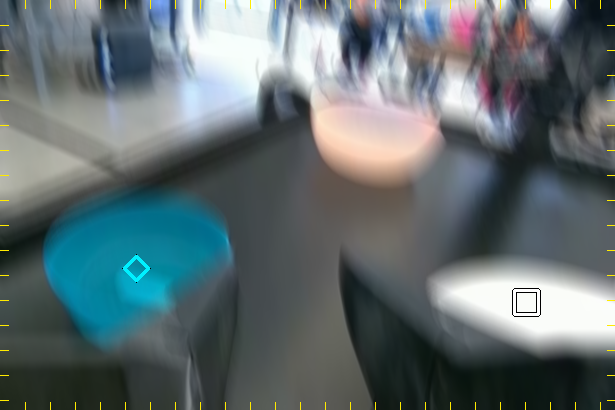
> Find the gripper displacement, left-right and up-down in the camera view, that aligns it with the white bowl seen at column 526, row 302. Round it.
Right by 14 centimetres and down by 6 centimetres
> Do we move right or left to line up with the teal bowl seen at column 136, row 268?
Left
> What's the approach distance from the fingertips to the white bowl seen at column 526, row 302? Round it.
~7 centimetres
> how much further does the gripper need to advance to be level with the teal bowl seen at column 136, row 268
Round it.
~17 centimetres
